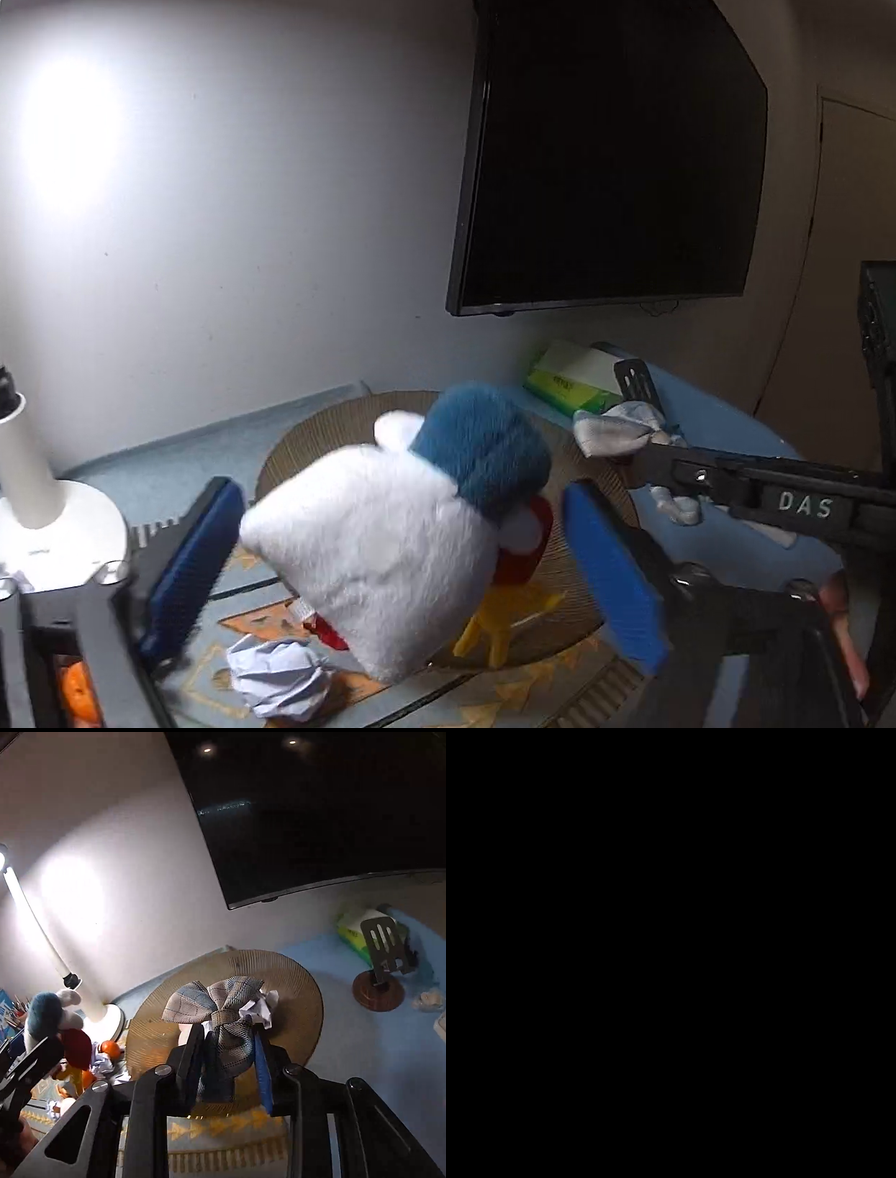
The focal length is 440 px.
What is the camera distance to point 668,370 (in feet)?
3.223

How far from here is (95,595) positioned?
5.4 centimetres

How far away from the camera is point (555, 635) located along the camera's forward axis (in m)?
0.216

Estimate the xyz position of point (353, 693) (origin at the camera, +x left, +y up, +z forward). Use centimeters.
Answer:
(5.1, -19.8, 20.7)

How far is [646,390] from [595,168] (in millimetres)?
244

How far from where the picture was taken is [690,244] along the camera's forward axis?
1.955ft

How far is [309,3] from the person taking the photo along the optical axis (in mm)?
265

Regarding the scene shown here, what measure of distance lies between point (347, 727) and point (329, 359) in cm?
33.0

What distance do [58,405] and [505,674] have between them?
0.404 metres

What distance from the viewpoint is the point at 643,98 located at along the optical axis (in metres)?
0.403

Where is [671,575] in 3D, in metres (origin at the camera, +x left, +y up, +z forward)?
(-0.047, -0.043, 0.076)

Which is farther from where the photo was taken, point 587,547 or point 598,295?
point 598,295

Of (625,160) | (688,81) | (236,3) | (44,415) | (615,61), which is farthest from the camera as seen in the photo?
(688,81)

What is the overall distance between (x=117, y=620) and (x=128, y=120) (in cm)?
33.5

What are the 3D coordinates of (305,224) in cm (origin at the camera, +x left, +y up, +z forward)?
(12.2, 12.1, 35.6)

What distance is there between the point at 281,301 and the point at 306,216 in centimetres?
7.9

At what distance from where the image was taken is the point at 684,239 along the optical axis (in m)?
0.575

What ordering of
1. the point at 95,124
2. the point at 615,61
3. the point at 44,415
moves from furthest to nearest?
the point at 615,61
the point at 44,415
the point at 95,124

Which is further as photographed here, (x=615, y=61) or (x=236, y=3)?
(x=615, y=61)

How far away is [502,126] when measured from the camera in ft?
1.014

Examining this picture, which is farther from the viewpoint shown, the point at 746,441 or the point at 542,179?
the point at 746,441

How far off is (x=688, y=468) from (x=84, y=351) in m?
0.412

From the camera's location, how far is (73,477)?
28.4cm
